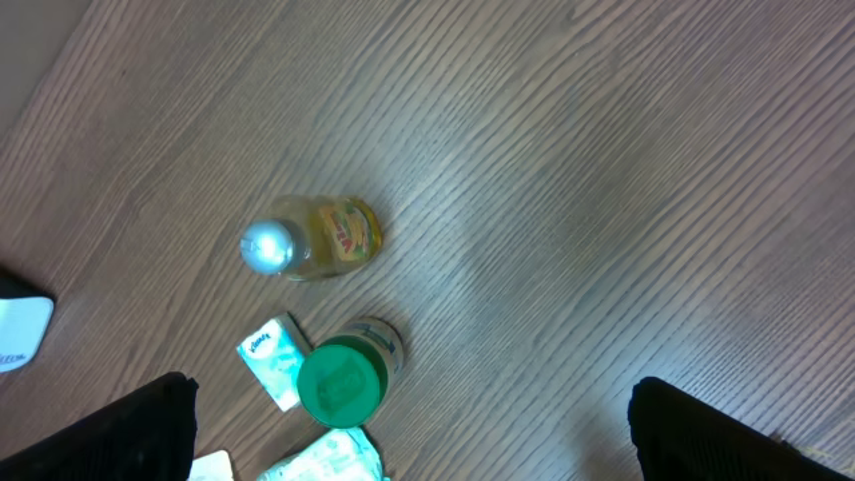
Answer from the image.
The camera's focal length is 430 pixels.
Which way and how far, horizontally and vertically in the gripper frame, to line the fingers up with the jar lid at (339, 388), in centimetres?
You'd move 6.4 cm to the left and 16.6 cm down.
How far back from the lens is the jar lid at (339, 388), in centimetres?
Somewhere near 32.5 cm.
